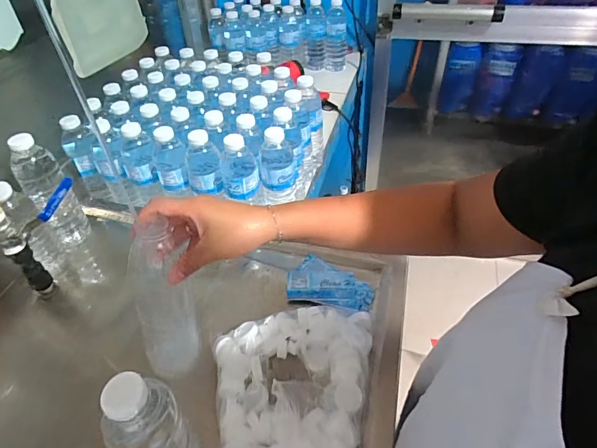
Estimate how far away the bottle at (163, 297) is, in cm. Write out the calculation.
Endpoints: (145, 223), (179, 377)
Physical size ≈ 17.6 cm
Size in the image = sqrt((179 - 145)^2 + (377 - 223)^2) = 158 px
Focal length ≈ 390 px
Distance = focal length * physical size / size in the image = 390 * 17.6 / 158 = 43.4 cm
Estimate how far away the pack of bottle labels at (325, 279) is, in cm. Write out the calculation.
Endpoints: (287, 279), (374, 291)
Physical size ≈ 13.2 cm
Size in the image = sqrt((374 - 287)^2 + (291 - 279)^2) = 88 px
Distance = focal length * physical size / size in the image = 390 * 13.2 / 88 = 58.5 cm
